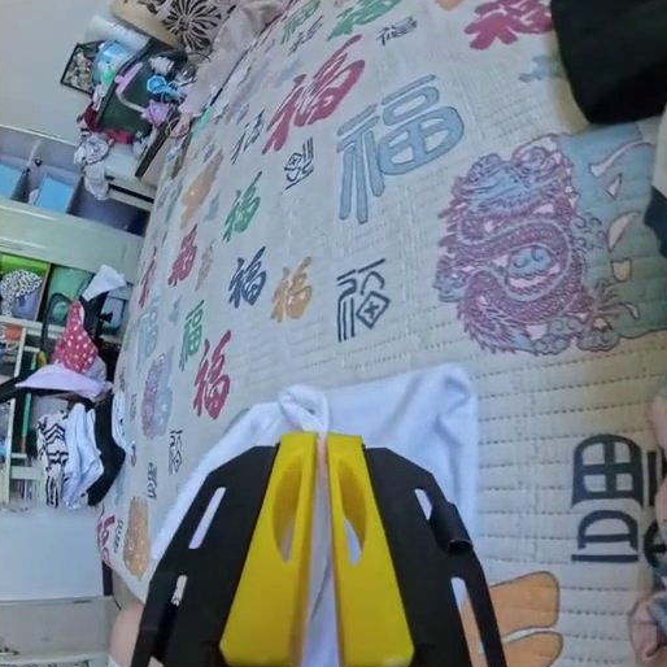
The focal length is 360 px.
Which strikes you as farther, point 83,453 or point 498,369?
point 83,453

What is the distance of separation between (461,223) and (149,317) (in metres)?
0.713

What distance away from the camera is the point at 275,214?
442mm

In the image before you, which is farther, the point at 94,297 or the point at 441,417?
the point at 94,297

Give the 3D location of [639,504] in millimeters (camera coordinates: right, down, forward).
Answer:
(150, 69, 126)

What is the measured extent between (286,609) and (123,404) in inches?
35.81

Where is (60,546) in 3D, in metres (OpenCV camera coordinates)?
(-2.003, 1.387, 1.841)

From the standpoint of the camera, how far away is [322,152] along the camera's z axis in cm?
41.0

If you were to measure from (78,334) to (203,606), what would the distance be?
58.41 inches

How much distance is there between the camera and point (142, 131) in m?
1.732

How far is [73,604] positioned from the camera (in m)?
1.691

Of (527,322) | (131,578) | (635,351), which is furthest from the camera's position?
(131,578)

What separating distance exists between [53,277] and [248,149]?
2.226m

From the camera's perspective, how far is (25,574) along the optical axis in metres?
1.585

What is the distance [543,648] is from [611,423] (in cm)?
12.2

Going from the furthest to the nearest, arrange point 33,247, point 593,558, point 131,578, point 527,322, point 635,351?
1. point 33,247
2. point 131,578
3. point 527,322
4. point 635,351
5. point 593,558

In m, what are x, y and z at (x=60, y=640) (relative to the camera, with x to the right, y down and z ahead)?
(-1.697, 1.702, 1.250)

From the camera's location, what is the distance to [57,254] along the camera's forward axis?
6.711ft

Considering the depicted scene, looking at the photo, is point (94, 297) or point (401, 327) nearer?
point (401, 327)

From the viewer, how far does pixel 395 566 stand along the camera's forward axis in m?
0.063

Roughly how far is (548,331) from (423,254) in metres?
0.108

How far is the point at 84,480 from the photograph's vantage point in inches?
27.19

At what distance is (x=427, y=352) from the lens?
9.34 inches
